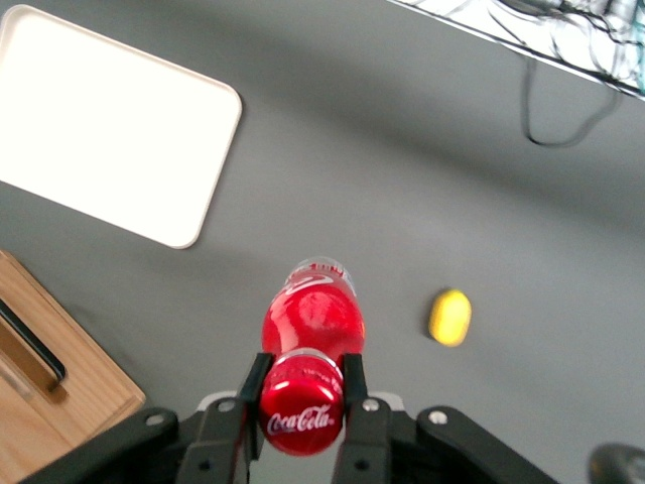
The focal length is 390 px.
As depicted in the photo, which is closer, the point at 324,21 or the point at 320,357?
the point at 320,357

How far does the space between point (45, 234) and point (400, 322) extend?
0.604 m

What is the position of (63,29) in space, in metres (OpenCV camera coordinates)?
(-0.407, -0.329, 0.595)

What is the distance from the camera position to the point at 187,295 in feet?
2.112

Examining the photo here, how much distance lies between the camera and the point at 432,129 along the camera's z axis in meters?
0.604

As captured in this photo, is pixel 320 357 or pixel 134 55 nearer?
pixel 320 357

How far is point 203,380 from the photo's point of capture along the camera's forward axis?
2.171 feet

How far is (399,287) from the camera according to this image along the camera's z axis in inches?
24.98

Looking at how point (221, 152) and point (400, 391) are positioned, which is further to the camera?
point (400, 391)

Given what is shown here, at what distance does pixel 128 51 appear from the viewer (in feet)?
1.958

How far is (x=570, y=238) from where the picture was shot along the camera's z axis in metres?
0.620

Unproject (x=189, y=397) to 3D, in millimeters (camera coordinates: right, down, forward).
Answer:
(-237, 268, 666)

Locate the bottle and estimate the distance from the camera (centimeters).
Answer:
(313, 314), 17.2 centimeters

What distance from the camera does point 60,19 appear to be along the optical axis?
0.593 metres

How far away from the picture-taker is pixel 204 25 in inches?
23.25

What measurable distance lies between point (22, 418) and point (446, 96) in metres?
0.731

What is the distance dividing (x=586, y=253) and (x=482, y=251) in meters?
0.169

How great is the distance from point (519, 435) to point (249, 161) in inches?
25.54
